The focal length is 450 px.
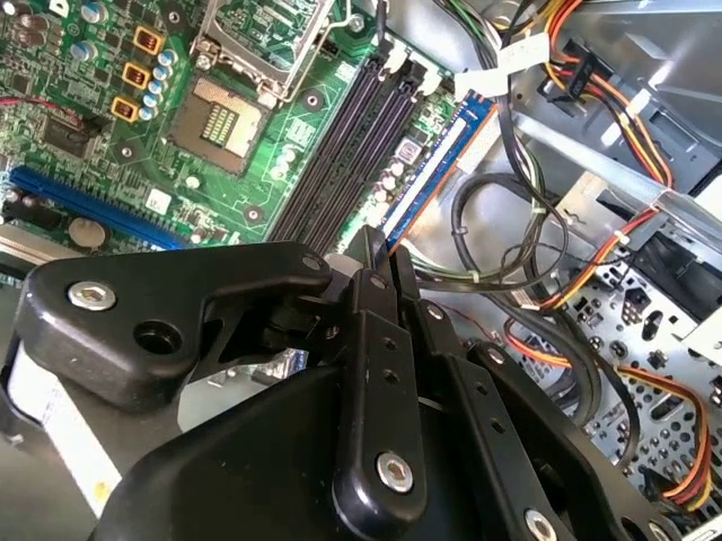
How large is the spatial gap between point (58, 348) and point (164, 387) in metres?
0.016

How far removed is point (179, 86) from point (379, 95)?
0.342 ft

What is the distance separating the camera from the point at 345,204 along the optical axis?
264 millimetres

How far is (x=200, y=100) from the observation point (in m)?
0.233

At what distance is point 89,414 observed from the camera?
6.3 centimetres

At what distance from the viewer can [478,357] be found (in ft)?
0.367

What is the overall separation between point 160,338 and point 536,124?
198 mm

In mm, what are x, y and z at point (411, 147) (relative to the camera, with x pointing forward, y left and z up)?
(249, -29, 68)

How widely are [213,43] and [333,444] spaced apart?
0.701 feet

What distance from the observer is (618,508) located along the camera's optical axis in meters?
0.078

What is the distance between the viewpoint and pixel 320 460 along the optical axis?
6.7 cm

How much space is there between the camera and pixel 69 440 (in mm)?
65

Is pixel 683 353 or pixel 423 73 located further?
pixel 683 353

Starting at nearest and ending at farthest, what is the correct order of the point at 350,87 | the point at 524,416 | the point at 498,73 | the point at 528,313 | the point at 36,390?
the point at 36,390, the point at 524,416, the point at 498,73, the point at 350,87, the point at 528,313

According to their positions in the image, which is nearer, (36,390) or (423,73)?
(36,390)

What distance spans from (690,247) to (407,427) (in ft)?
0.818

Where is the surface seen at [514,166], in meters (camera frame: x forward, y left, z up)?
(0.213, -0.074, 0.050)

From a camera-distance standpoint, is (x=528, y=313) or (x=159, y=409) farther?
(x=528, y=313)

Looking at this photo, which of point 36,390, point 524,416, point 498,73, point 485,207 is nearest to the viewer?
point 36,390

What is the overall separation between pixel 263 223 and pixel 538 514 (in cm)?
23.3

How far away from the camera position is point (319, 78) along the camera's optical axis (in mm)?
234

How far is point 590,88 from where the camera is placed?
230 mm

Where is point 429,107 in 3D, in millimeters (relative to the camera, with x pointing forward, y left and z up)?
(246, -38, 89)
